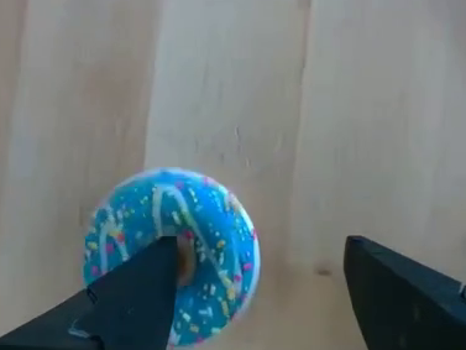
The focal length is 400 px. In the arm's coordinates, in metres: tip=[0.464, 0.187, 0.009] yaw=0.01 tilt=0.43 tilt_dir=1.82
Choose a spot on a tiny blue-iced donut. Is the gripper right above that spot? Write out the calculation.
Tiny blue-iced donut: pixel (219, 264)
Spot straight below the gripper: (271, 254)
Error right in the picture ≈ -0.013 m
Error up in the picture ≈ -0.002 m
Picture right, in the arm's axes = (cos(yaw), sin(yaw)) = (cos(0.01), sin(0.01)) = (1.000, 0.010)
Picture up, in the arm's axes = (-sin(yaw), cos(yaw)) = (-0.010, 1.000)
Move = error right · picture right + error up · picture up = -0.013 · (1.000, 0.010) + (-0.002) · (-0.010, 1.000) = (-0.013, -0.002) m
Goal = tip + move = (0.464, 0.187) + (-0.013, -0.002) = (0.451, 0.185) m
Length of the move = √((-0.013)² + (-0.002)²) = 0.013 m
Lined up (within 0.02 m)? 0.013 < 0.02, so yes
